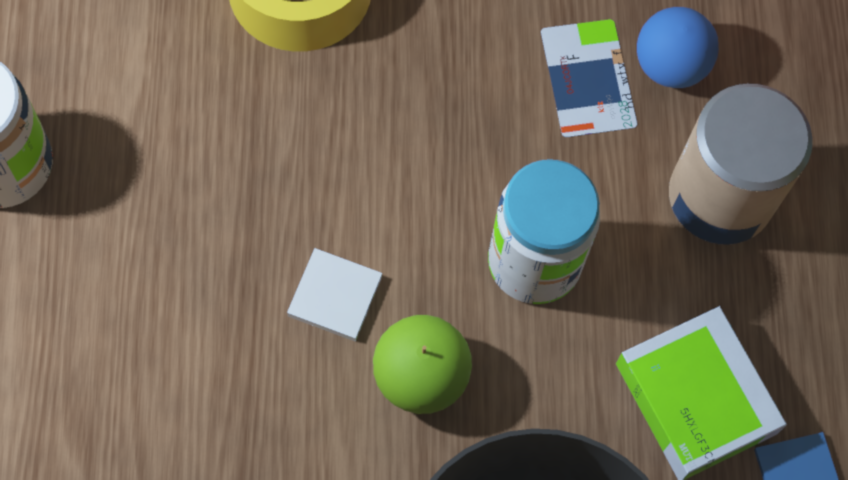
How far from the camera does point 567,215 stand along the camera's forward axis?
39.30 inches

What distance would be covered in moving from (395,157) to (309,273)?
10.6 centimetres

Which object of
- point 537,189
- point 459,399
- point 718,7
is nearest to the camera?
point 537,189

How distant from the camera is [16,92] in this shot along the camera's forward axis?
3.340 feet

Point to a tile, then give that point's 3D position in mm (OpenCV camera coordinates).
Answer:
[334,294], at (-60, 37, 1085)

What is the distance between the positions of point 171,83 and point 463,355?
296 mm

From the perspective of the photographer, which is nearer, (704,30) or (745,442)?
(745,442)

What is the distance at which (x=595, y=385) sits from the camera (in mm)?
1079

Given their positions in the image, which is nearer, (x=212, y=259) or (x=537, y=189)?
(x=537, y=189)

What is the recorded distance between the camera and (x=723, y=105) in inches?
40.54

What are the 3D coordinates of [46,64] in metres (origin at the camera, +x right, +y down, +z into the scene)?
(-0.267, -0.124, 1.145)

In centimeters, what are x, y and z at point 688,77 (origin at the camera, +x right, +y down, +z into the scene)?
(18.3, -11.2, 111.7)

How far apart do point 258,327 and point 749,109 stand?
13.90 inches

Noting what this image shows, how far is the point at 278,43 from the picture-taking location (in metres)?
1.15

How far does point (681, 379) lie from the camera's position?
1.05 m

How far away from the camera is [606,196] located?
1125mm

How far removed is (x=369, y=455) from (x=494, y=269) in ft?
0.49

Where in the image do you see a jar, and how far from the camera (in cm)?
(543,231), 99.4 cm

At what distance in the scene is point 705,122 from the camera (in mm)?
1025
